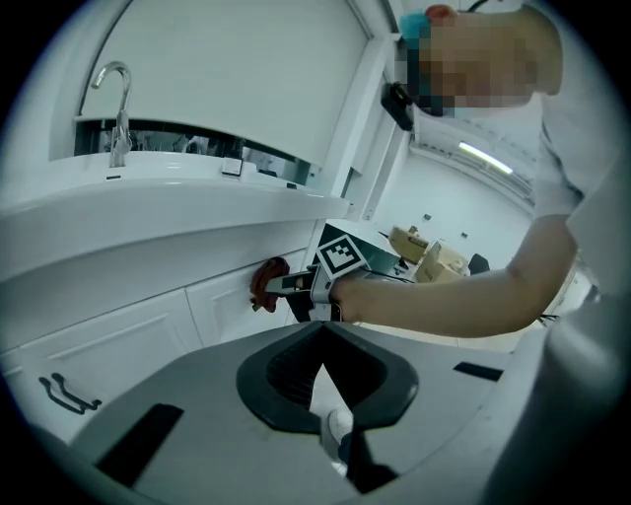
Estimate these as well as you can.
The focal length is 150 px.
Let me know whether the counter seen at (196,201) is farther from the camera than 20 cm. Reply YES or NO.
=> NO
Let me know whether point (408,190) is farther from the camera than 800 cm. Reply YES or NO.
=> NO
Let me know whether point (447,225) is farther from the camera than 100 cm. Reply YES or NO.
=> YES
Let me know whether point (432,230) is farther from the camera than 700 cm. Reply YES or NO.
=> NO
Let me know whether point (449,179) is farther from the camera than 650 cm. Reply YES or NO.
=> NO
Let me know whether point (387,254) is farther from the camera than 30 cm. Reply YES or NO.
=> YES
